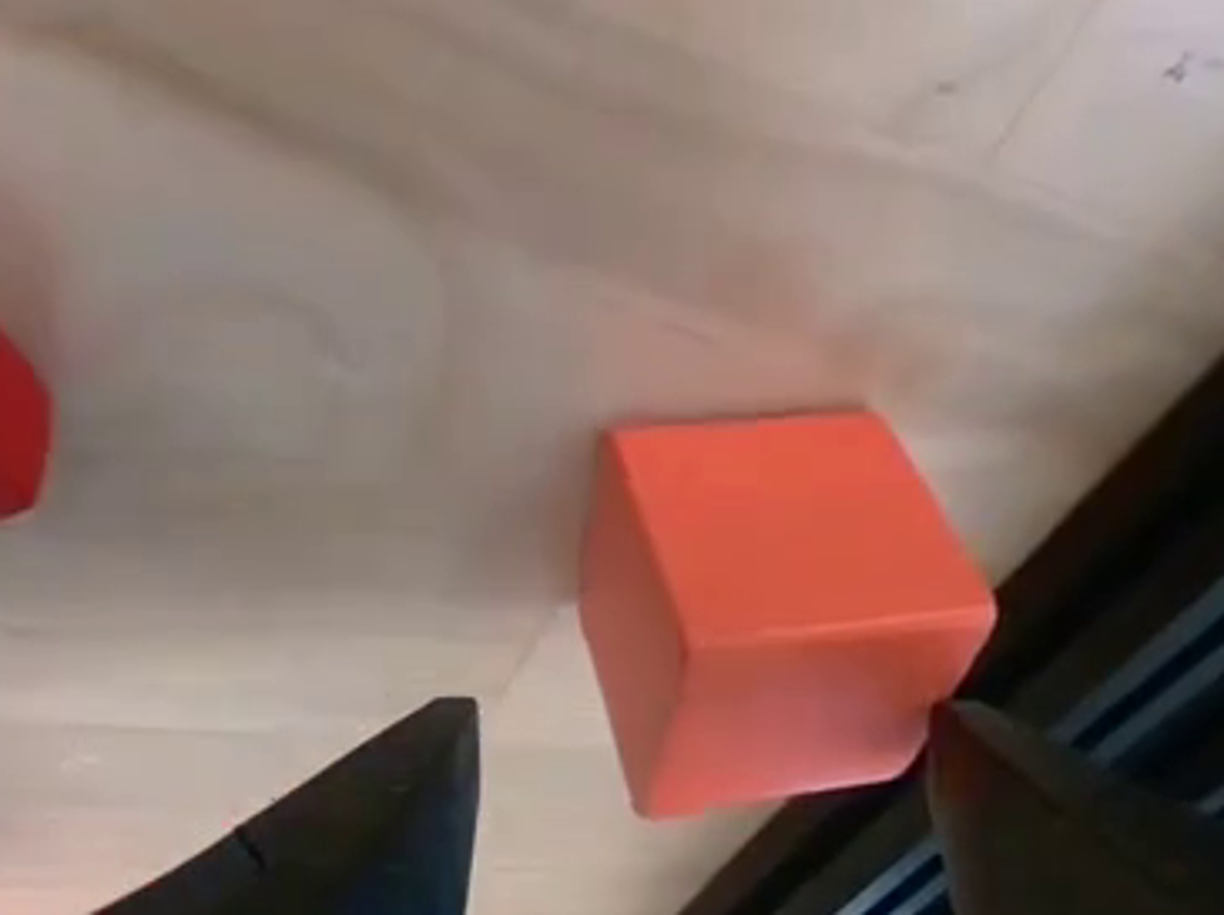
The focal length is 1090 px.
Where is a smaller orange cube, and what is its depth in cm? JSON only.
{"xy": [786, 594], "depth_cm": 9.8}
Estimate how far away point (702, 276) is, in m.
0.102
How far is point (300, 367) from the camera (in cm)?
9.8
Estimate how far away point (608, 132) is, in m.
0.088
